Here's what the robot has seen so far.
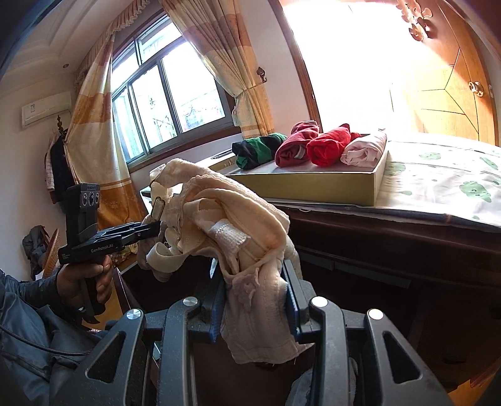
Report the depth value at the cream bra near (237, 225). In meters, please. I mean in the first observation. 0.098
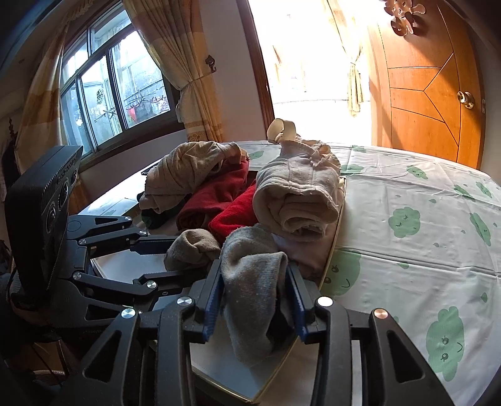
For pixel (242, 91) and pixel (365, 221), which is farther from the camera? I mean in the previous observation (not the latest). pixel (242, 91)
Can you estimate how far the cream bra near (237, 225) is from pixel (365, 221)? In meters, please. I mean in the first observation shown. 0.091
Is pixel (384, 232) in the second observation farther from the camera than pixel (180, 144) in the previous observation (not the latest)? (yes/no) no
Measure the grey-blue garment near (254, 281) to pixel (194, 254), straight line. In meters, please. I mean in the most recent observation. 0.064
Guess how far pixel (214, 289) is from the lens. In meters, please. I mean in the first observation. 0.084
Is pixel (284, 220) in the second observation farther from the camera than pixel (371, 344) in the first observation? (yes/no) yes
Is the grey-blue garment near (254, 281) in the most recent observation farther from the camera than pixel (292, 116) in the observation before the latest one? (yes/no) no
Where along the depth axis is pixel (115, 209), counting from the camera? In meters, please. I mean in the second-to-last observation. 1.583
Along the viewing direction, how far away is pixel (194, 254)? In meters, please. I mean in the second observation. 0.140
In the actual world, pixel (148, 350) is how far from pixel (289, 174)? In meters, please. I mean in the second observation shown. 0.134
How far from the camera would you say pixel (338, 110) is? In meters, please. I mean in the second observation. 1.911
